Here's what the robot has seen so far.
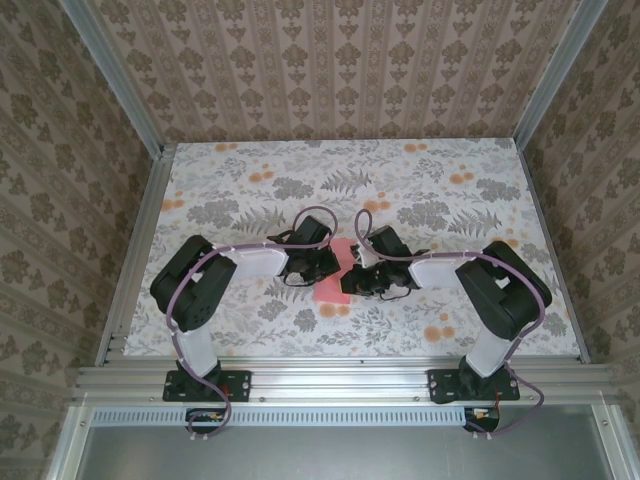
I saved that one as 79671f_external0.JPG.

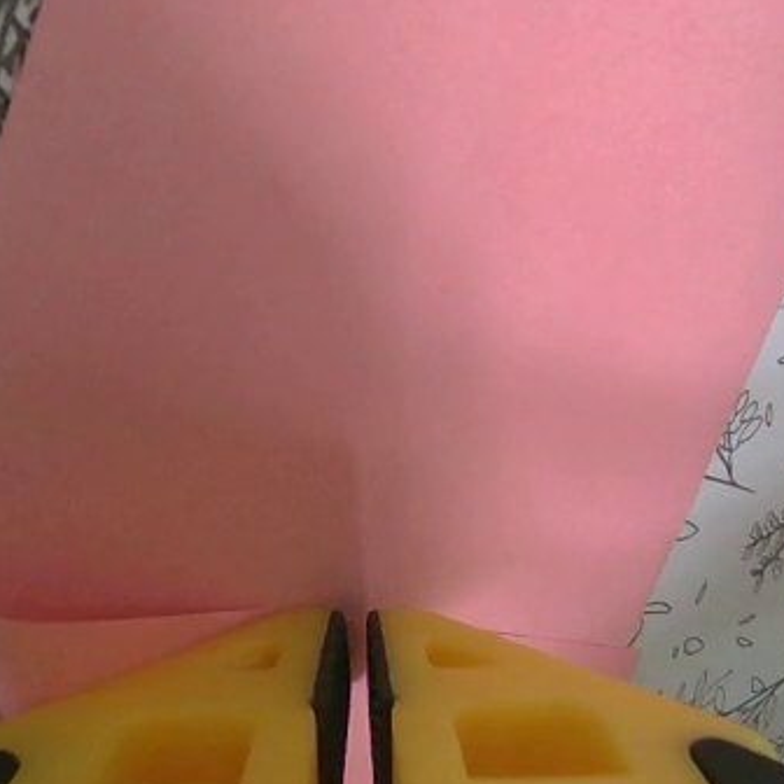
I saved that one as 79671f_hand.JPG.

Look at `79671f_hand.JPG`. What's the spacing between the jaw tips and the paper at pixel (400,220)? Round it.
4 cm
